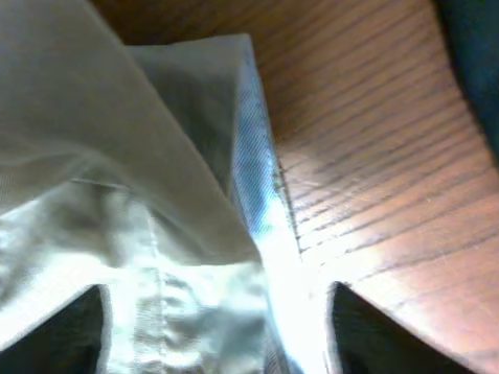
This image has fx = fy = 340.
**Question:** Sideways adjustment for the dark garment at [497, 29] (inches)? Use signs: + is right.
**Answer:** +3.1

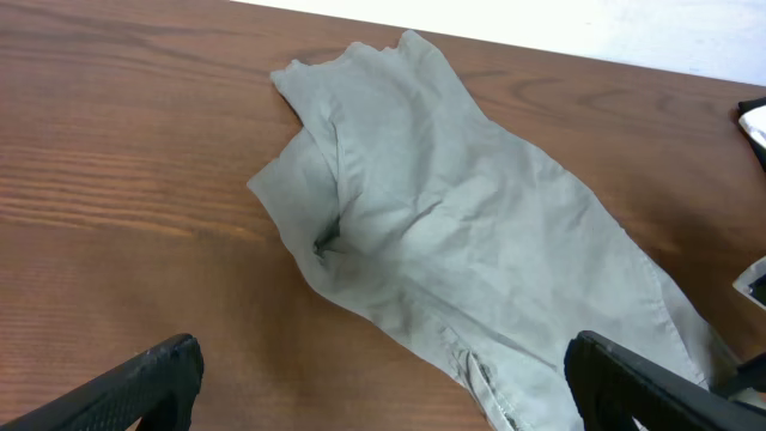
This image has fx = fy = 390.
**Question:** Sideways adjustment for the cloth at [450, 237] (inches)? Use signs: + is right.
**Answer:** +2.4

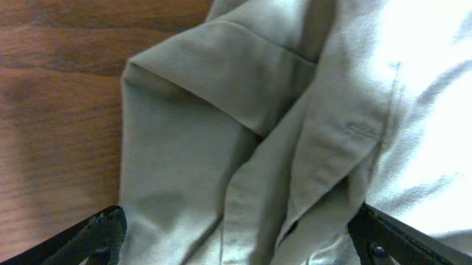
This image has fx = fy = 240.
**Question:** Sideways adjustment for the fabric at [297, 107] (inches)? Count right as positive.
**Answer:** +0.9

